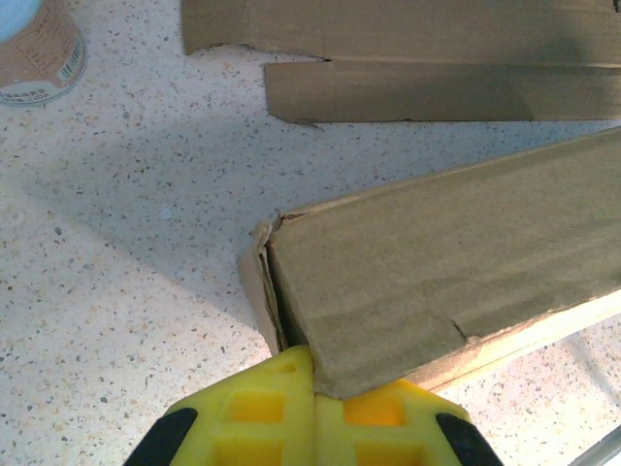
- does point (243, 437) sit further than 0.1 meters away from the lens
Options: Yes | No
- No
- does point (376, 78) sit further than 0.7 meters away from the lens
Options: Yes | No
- No
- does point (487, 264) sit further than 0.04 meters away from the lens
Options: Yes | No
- Yes
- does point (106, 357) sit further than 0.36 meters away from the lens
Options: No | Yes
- No
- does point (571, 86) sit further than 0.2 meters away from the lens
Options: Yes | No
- Yes
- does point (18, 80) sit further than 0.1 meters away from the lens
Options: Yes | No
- Yes
